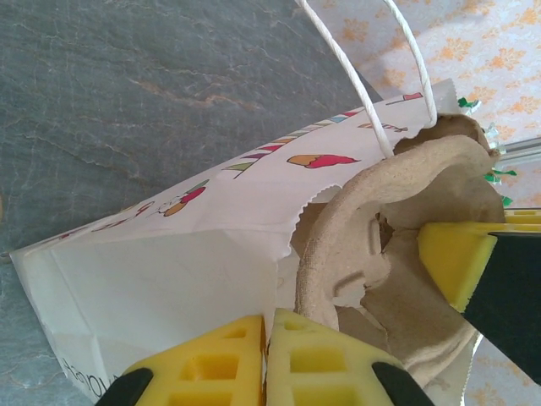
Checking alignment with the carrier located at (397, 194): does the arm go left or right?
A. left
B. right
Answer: B
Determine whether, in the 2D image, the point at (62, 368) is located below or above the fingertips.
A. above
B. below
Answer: B
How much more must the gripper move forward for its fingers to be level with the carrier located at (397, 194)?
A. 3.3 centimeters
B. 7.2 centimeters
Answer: A
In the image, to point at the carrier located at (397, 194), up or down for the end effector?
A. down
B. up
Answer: B
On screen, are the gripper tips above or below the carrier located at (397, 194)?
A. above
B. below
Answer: B
